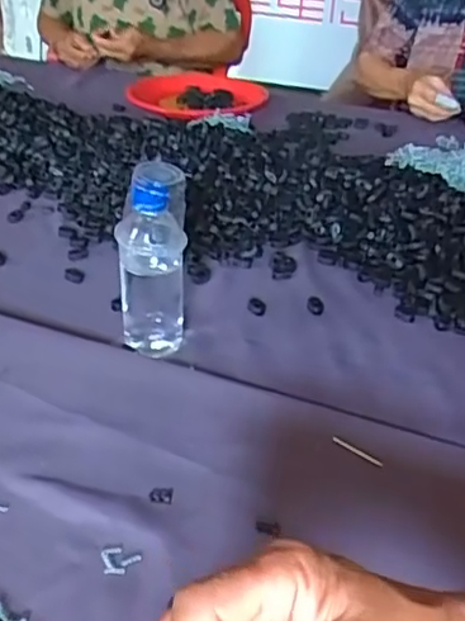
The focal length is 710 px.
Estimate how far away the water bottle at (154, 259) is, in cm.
66.5
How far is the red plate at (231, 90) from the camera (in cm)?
134.6
